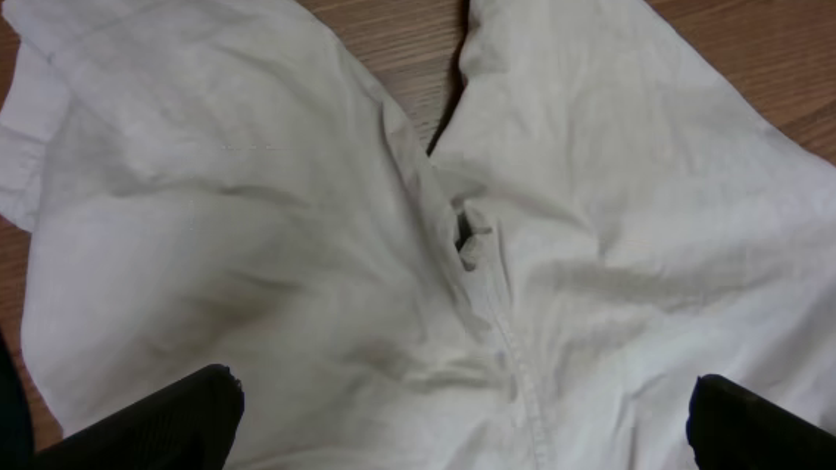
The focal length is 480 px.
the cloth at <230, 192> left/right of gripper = left
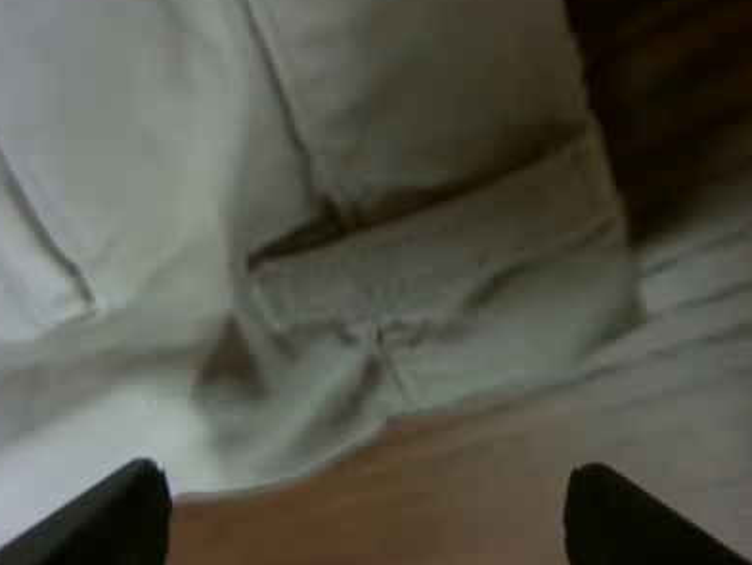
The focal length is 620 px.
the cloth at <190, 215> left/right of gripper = left
